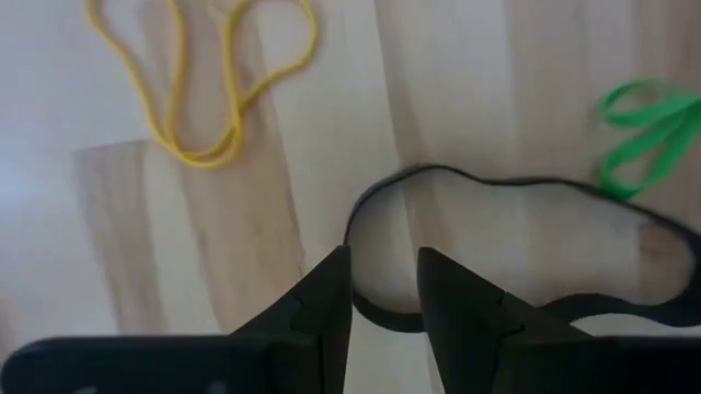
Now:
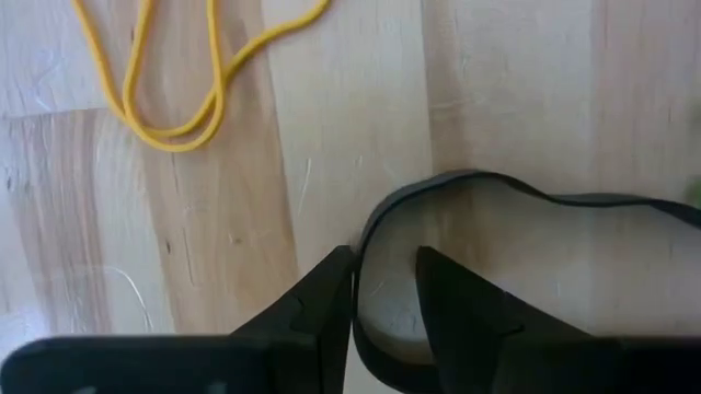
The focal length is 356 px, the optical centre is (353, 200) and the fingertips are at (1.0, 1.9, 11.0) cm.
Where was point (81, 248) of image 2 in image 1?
[138, 248]
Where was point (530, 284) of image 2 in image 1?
[480, 250]
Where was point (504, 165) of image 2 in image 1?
[452, 158]
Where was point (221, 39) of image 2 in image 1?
[237, 83]
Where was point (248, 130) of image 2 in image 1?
[260, 148]
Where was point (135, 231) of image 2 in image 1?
[178, 231]
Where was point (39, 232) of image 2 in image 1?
[105, 237]
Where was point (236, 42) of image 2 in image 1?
[247, 84]
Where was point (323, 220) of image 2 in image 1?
[319, 209]
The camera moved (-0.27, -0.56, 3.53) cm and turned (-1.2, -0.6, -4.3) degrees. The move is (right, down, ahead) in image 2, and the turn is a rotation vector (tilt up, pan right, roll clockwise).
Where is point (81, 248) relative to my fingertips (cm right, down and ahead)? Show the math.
Same point in image 1: (138, 248)
Lens distortion: small
Corrected for the turn = (138, 248) rotated by (1.2, 0.6, 4.3) degrees = (141, 224)
Shift in x = 141 - 81 = 60 px
Pixels from centre = 141 - 353 = -212 px
Depth = (focal length × move right - pixels from centre × move ahead) / shift = (356 × (-0.27) - (-212) × 3.53) / 60 = (-96.12 - (-748.36)) / 60 = 652.24 / 60 = 10.9 cm
Right of the camera = (x - centre x) × depth / focal length = (81 - 353) × 10.9 / 356 = -8.3 cm
Down from the camera = (y - centre y) × depth / focal length = (248 - 200) × 10.9 / 356 = 1.5 cm
Offset = (right, down, depth) - fingertips = (-8.3, 1.5, 10.9) - (1.0, 1.9, 11.0) = (-9.3, -0.4, -0.1) cm
Would closing now pinch that exact spot? no
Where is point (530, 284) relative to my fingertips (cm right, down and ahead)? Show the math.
Same point in image 1: (480, 250)
Lens distortion: small
Corrected for the turn = (480, 250) rotated by (1.2, 0.6, 4.3) degrees = (480, 252)
Shift in x = 480 - 530 = -50 px
Pixels from centre = 480 - 353 = 127 px
Depth = (focal length × move right - pixels from centre × move ahead) / shift = (356 × (-0.27) - 127 × 3.53) / (-50) = (-96.12 - 448.31) / (-50) = -544.43 / (-50) = 10.9 cm
Right of the camera = (x - centre x) × depth / focal length = (530 - 353) × 10.9 / 356 = 5.4 cm
Down from the camera = (y - centre y) × depth / focal length = (284 - 200) × 10.9 / 356 = 2.6 cm
Offset = (right, down, depth) - fingertips = (5.4, 2.6, 10.9) - (1.0, 1.9, 11.0) = (4.4, 0.7, -0.1) cm
Would closing now pinch that exact spot? maybe
